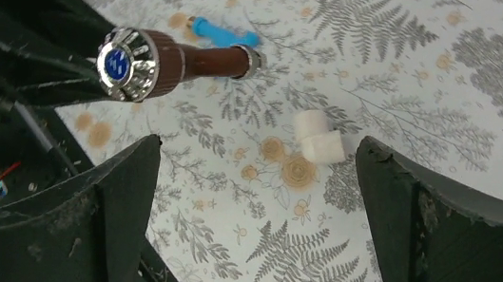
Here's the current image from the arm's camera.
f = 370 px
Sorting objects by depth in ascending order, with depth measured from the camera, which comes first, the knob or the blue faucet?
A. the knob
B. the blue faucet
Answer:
A
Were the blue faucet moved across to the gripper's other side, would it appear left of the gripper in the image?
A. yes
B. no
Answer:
B
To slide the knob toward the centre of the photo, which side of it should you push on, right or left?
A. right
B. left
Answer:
B
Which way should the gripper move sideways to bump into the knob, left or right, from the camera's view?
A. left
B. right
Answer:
A
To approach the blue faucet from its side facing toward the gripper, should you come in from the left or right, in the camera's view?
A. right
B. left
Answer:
A
